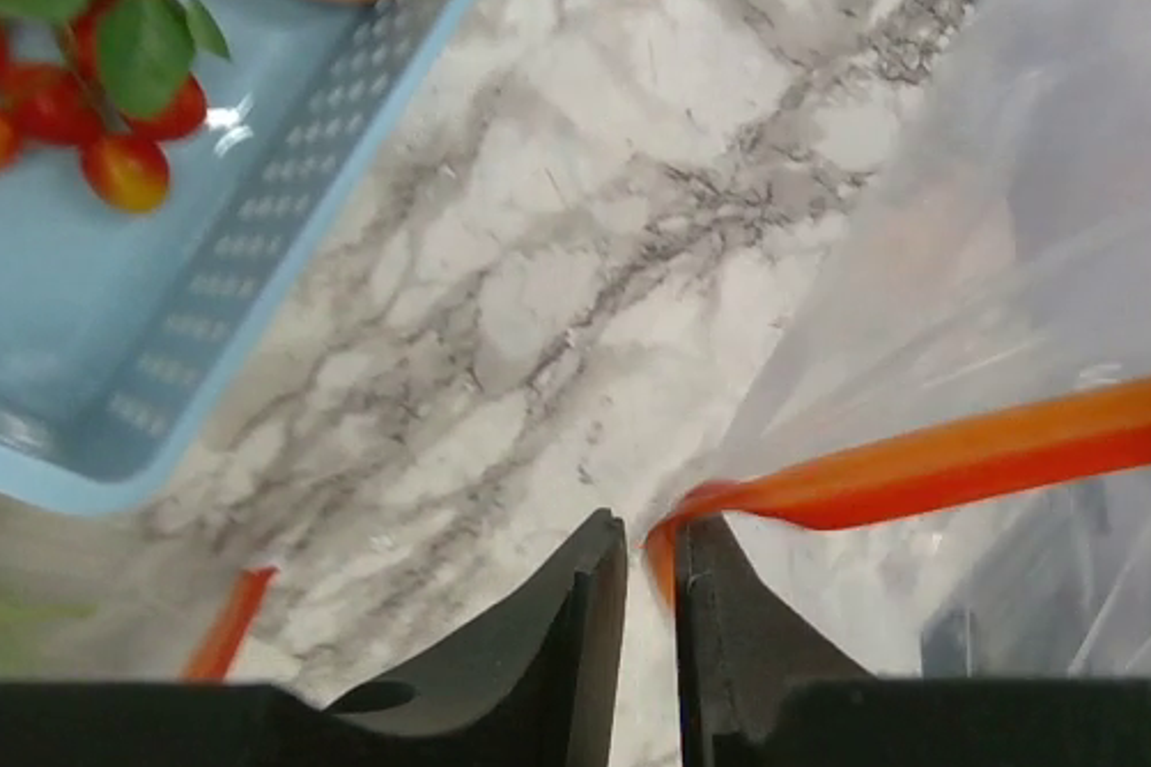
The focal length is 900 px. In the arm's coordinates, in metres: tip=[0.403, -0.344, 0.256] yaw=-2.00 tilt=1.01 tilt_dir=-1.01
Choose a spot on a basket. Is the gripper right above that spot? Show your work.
Basket: pixel (104, 327)
Spot straight below the gripper: (245, 424)
Offset right in the image ≈ -0.043 m
Offset up in the image ≈ 0.035 m
Image right, in the arm's axes = (cos(yaw), sin(yaw)) = (cos(-2.00), sin(-2.00)) = (-0.416, -0.909)
Image up, in the arm's axes = (-sin(yaw), cos(yaw)) = (0.909, -0.416)
Move = offset right × image right + offset up × image up = -0.043 × (-0.416, -0.909) + 0.035 × (0.909, -0.416) = (0.050, 0.025) m
Goal = tip + move = (0.403, -0.344) + (0.050, 0.025) = (0.453, -0.319) m
Distance to move = √(0.050² + 0.025²) = 0.056 m
Lined up (within 0.02 m)? 0.056 ≥ 0.02, so no
